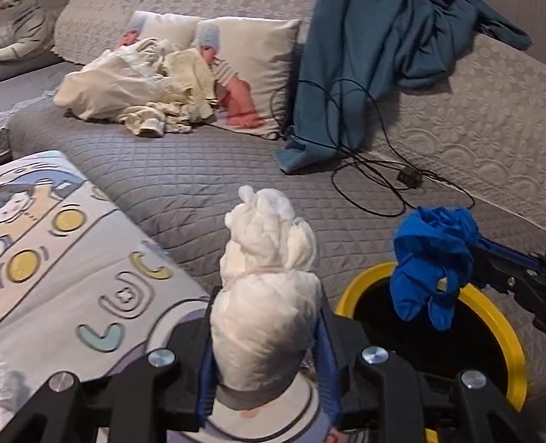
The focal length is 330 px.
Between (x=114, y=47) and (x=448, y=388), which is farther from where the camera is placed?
(x=114, y=47)

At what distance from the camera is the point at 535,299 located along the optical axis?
13.3 centimetres

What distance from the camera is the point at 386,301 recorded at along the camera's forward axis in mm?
426

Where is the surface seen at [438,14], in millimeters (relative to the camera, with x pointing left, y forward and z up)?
(-505, 773, 619)

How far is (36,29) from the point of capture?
1366 millimetres

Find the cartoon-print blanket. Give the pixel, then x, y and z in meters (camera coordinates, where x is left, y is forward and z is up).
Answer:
(11, 255), at (0.309, 0.303, -0.043)

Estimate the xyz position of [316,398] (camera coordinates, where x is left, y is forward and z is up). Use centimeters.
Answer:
(-4.0, 26.5, -15.7)

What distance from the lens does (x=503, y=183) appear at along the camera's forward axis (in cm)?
81.2

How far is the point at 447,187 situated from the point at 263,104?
594mm

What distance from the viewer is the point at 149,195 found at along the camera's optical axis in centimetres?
65.9

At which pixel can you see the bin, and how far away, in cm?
(508,353), 33.4 cm

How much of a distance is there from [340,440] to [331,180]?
64.3 cm

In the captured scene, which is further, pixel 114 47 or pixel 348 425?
pixel 114 47

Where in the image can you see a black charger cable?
(379,174)

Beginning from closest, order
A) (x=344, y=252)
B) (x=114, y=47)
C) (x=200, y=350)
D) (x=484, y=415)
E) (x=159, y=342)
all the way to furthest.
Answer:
(x=484, y=415)
(x=200, y=350)
(x=159, y=342)
(x=344, y=252)
(x=114, y=47)

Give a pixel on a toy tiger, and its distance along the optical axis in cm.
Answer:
[11, 23], 121.8 cm

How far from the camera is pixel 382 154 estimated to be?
3.171ft

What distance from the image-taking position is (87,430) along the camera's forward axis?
0.197 feet

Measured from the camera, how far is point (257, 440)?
0.21 m

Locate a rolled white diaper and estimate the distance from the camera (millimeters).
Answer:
(265, 299), 87 millimeters

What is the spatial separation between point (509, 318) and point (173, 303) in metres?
0.58

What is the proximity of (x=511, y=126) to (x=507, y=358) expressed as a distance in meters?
0.72
